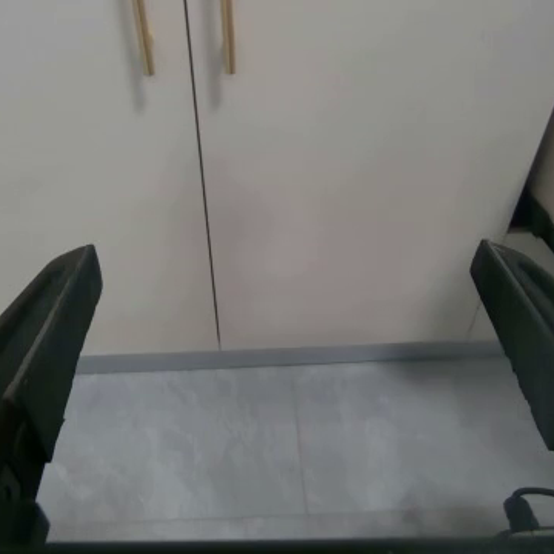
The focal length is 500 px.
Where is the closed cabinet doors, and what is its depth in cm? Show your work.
Pixel: (270, 170)
Edge pixels: (203, 173), (527, 173)
Size in the image = 527 - 203 = 324 px
Physical size ≈ 41.8 cm
Distance = focal length × physical size / size in the image = 500 × 41.8 / 324 = 64.5 cm
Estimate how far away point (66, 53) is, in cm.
51.0
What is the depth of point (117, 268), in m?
0.713
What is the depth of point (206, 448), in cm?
86.1
